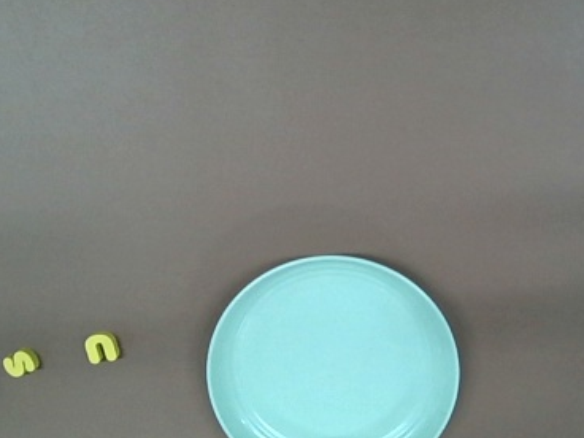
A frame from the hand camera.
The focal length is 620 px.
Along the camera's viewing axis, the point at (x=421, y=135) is 462 millimeters out.
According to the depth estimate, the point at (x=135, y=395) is 523 millimeters from the camera.
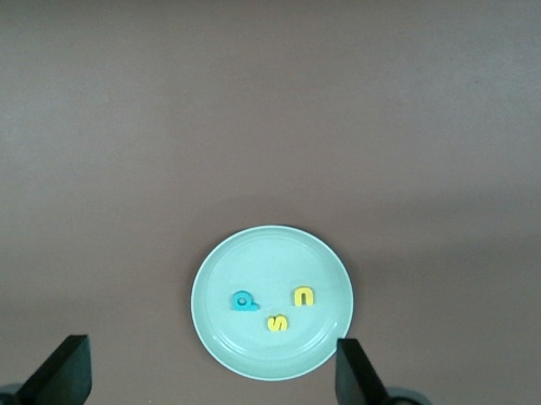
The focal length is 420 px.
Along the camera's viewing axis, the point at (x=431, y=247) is 538 millimeters out.
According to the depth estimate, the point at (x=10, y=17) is 482 millimeters from the camera.
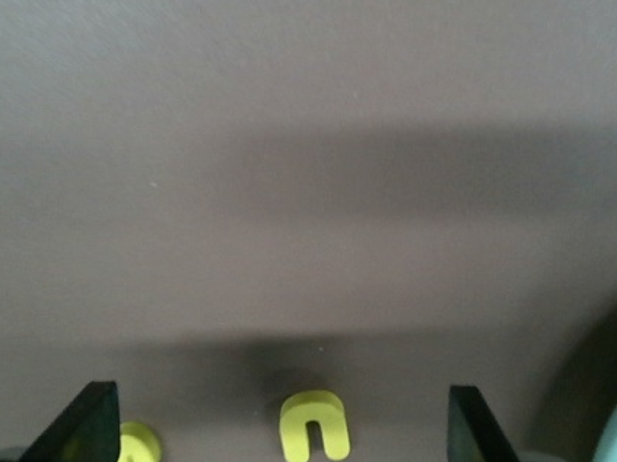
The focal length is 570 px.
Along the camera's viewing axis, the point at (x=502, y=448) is 119 millimeters out.
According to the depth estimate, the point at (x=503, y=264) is 192 millimeters from the camera.
